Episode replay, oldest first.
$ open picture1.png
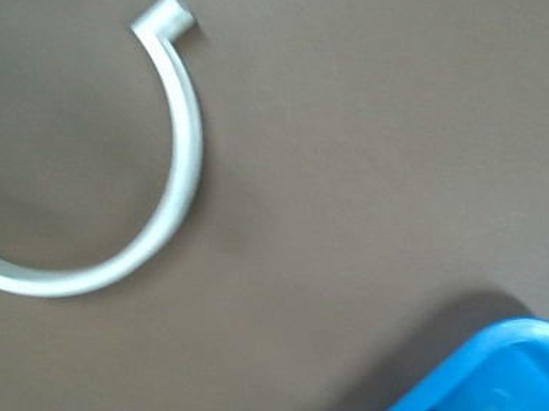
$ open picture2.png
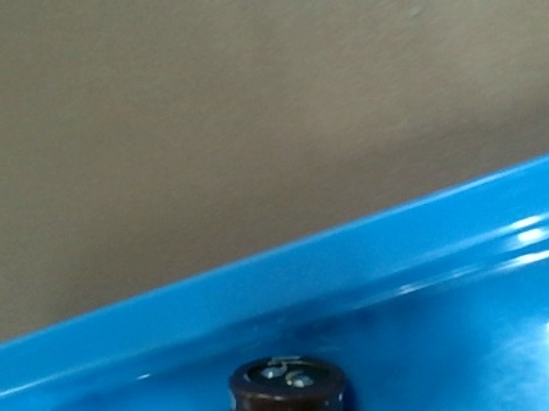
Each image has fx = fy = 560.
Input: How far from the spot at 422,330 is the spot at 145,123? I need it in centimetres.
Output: 9.6 centimeters.
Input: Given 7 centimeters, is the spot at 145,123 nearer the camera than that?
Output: Nope.
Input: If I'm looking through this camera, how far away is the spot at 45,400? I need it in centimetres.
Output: 15.6 centimeters.
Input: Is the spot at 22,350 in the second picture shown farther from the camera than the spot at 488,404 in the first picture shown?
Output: Nope.
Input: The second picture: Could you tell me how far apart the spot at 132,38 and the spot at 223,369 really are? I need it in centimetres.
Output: 9.7 centimeters.
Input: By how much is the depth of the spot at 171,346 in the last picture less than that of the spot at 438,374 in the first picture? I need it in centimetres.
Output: 14.5 centimeters.
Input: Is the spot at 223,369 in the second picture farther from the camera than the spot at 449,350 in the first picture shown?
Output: Nope.
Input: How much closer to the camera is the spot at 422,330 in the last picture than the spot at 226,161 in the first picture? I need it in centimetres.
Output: 16.1 centimeters.
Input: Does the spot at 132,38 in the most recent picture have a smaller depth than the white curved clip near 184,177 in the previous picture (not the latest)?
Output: Yep.
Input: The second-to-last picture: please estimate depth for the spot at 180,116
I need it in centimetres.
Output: 28.3 centimeters.
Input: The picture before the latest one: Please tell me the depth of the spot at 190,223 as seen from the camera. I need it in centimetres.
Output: 31.3 centimeters.
